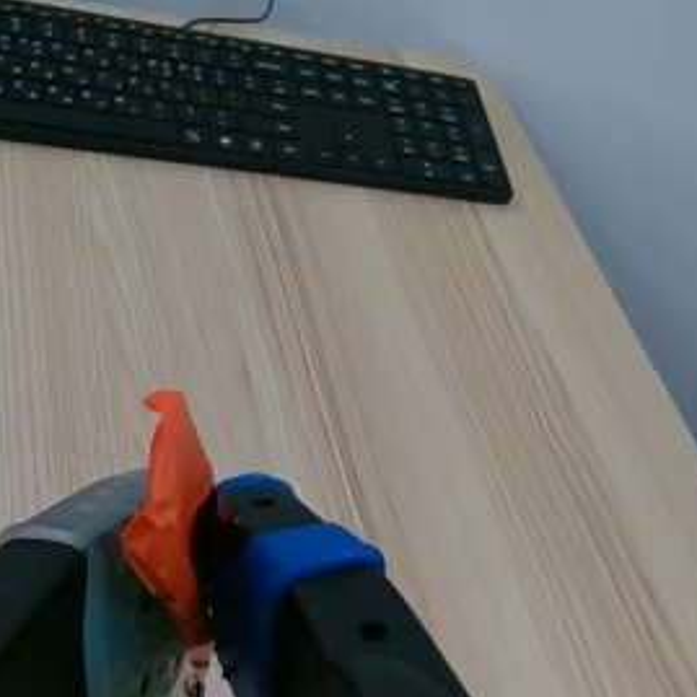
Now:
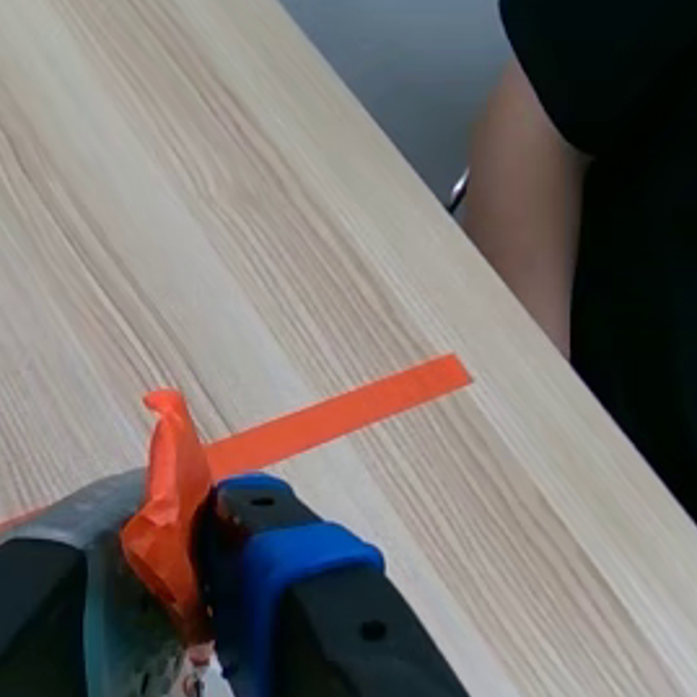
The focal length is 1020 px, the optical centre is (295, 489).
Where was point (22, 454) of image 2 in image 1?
out of view
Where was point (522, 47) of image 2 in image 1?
out of view
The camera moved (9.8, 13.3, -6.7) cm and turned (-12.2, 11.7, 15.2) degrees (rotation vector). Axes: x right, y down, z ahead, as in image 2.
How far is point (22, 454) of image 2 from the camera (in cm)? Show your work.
Same point in image 1: out of view, so can't triangulate
Depth by eye ≈ 42.7 cm
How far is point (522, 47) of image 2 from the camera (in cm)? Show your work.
Same point in image 1: out of view, so can't triangulate
Depth by eye ≈ 67.4 cm
